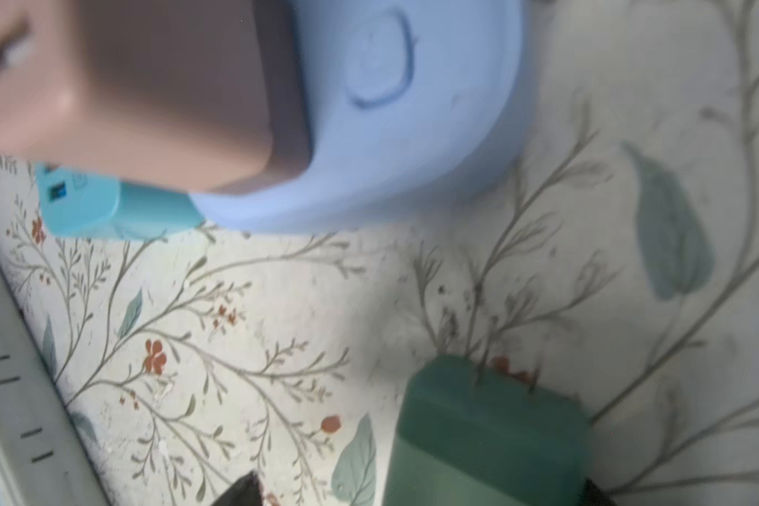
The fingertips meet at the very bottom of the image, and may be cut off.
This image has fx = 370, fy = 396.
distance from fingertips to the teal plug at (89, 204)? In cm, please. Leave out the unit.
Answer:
13.3
